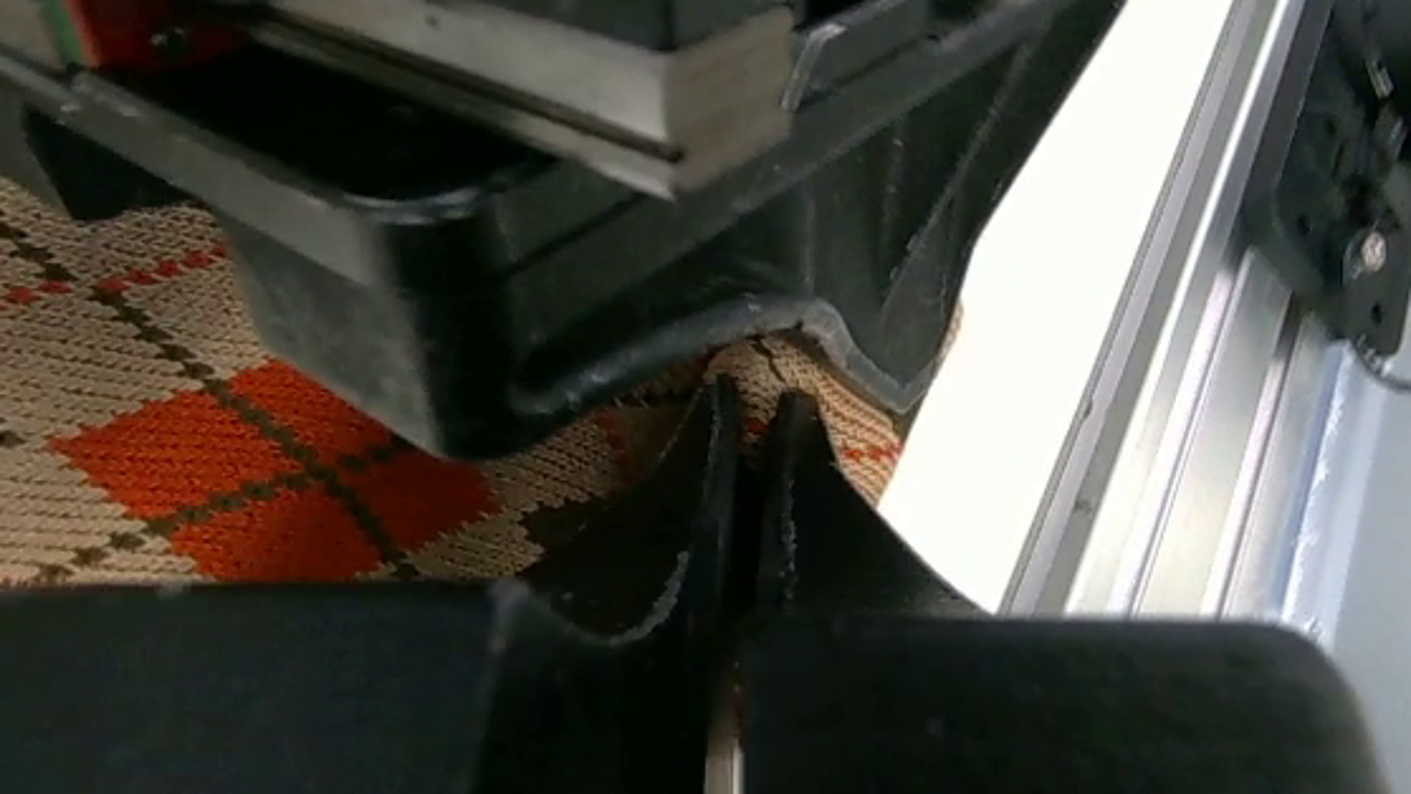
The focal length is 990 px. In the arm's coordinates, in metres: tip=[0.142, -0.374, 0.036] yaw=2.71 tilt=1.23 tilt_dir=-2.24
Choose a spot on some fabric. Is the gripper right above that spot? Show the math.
Fabric: pixel (165, 451)
Spot straight below the gripper: (765, 412)
Offset right in the picture: about -0.076 m
Offset up in the picture: about -0.010 m
Picture right, in the arm's axes = (cos(yaw), sin(yaw)) = (cos(2.71), sin(2.71)) = (-0.908, 0.418)
Picture up, in the arm's axes = (-sin(yaw), cos(yaw)) = (-0.418, -0.908)
Move = offset right * picture right + offset up * picture up = -0.076 * (-0.908, 0.418) + (-0.010) * (-0.418, -0.908) = (0.073, -0.023) m
Goal = tip + move = (0.142, -0.374) + (0.073, -0.023) = (0.215, -0.397) m
Length of the move = sqrt(0.073^2 + (-0.023)^2) = 0.077 m
Lined up (within 0.02 m)? 0.077 >= 0.02, so no
